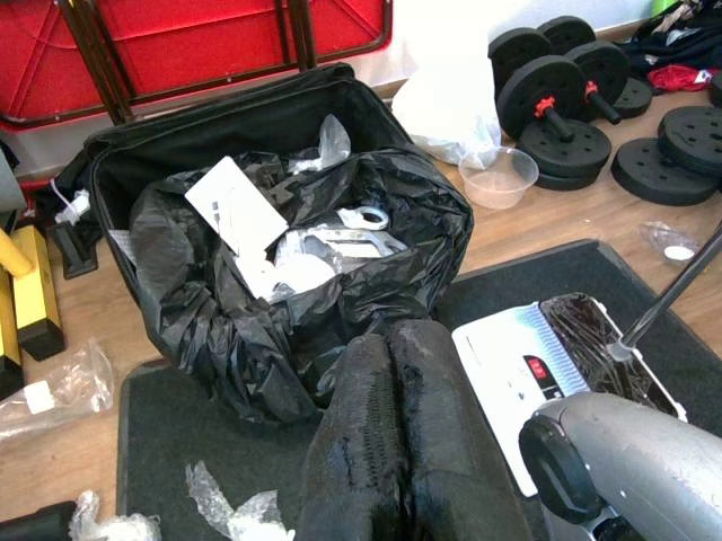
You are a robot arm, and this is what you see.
whether the point at [282, 115] is farther from the viewer than the point at [535, 61]
(yes/no)
Answer: No
How far into the scene is the point at [558, 225], counting from the camera? Answer in meters. Just the number.
Answer: 0.965
Can you tell how far the point at [141, 112] is from the camera? Answer in meters. Just the number.
Answer: 0.965
Do you think the point at [600, 420] or the point at [564, 170] is closer to the camera?
Answer: point at [600, 420]
